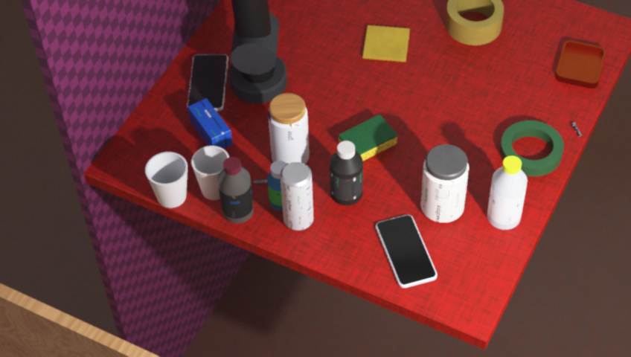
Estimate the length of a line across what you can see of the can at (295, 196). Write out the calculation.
True size ≈ 5.1 cm
Opposite edges: (282, 197), (311, 195)
Size in the image = sqrt((311 - 282)^2 + (197 - 195)^2) = 29 px
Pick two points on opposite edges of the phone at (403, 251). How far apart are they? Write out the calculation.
True size ≈ 6.7 cm
Opposite edges: (388, 258), (423, 243)
Size in the image = sqrt((423 - 388)^2 + (258 - 243)^2) = 38 px
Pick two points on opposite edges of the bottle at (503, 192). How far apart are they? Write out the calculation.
True size ≈ 5.7 cm
Opposite edges: (490, 190), (524, 195)
Size in the image = sqrt((524 - 490)^2 + (195 - 190)^2) = 34 px
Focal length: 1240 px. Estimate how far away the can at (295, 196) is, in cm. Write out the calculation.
Depth = focal length * true size / size in the image = 1240 * 5.1 / 29 = 218.1 cm
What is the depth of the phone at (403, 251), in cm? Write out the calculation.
Depth = focal length * true size / size in the image = 1240 * 6.7 / 38 = 218.6 cm
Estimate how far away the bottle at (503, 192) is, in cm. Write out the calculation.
Depth = focal length * true size / size in the image = 1240 * 5.7 / 34 = 207.9 cm
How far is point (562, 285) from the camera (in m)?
3.18
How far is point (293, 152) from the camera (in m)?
2.22
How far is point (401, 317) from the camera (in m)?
3.13
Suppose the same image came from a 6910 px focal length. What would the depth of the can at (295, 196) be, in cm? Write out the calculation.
Depth = focal length * true size / size in the image = 6910 * 5.1 / 29 = 1215.2 cm
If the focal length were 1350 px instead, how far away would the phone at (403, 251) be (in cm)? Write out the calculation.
Depth = focal length * true size / size in the image = 1350 * 6.7 / 38 = 238.0 cm
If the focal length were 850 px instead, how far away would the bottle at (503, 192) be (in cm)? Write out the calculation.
Depth = focal length * true size / size in the image = 850 * 5.7 / 34 = 142.5 cm
